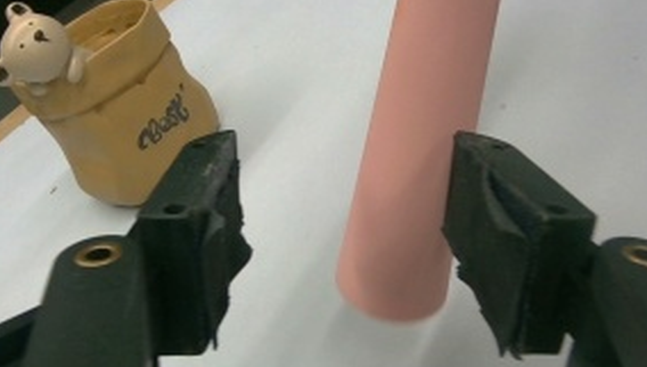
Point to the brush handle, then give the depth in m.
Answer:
(433, 90), 0.131 m

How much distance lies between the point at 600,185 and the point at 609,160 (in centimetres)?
1.3

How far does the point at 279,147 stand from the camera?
25.5 centimetres

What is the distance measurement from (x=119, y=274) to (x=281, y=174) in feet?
0.56

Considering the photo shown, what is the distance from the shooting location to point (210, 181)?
94 mm

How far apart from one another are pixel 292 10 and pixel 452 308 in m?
0.27

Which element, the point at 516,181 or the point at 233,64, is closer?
the point at 516,181

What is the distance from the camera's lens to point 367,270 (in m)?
0.14

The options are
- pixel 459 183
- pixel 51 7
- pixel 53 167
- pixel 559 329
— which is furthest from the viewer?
pixel 51 7

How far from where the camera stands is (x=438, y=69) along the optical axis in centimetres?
13.2

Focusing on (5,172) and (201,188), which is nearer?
(201,188)

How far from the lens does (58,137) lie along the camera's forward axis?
9.28 inches

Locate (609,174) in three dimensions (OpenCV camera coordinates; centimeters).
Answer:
(10.3, -0.3, 18.1)

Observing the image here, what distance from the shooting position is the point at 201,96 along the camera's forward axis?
0.27m

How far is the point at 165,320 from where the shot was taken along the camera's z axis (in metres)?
0.08

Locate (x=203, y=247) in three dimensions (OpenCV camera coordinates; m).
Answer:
(-0.020, 0.010, 0.081)

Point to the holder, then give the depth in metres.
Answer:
(119, 105), 0.224 metres

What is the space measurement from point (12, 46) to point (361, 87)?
16.2 centimetres

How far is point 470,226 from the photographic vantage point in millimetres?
98
